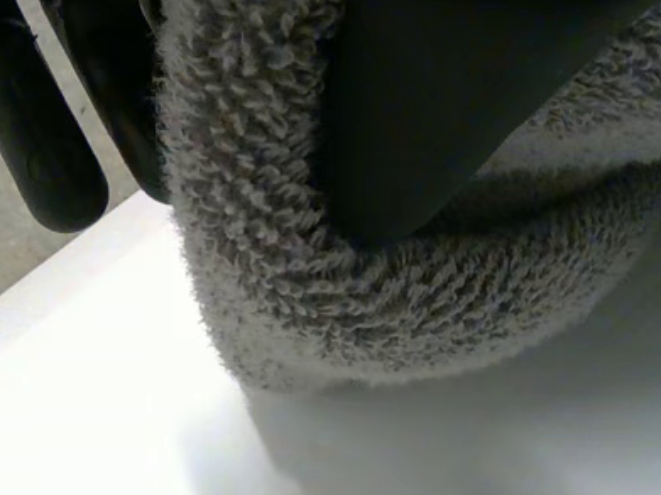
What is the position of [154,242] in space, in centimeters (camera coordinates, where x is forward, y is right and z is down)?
(52.9, -14.3, -0.4)

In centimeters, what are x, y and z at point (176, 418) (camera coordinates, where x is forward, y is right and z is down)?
(32.0, -7.5, 8.3)

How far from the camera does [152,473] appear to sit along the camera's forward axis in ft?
0.97

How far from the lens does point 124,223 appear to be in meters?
0.61

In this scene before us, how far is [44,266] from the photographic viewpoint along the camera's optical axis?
644mm

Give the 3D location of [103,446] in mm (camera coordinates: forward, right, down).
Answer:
(332, -115, 102)

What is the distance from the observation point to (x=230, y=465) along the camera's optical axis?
0.891ft

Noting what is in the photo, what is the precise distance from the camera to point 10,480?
351 millimetres

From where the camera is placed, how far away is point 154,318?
0.42 meters

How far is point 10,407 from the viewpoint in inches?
16.78

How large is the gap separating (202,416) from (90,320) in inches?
7.85

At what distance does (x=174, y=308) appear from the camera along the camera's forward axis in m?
0.42

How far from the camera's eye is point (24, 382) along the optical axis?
447mm
